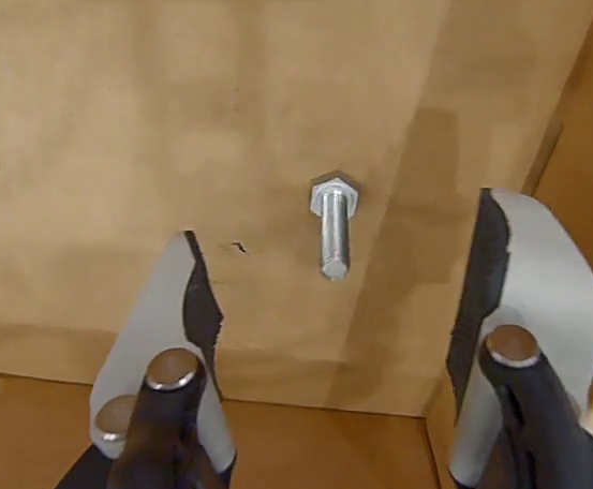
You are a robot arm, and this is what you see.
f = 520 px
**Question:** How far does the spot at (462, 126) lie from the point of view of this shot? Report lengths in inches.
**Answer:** 5.6 inches

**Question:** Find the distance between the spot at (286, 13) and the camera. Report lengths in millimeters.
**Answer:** 129 millimeters

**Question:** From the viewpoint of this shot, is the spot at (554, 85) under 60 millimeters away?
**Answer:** no

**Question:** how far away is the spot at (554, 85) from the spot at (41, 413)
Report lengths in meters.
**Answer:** 0.192 meters

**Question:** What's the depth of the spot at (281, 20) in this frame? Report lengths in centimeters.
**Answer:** 13.0 centimeters

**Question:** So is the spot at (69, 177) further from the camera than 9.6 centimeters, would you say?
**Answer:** yes

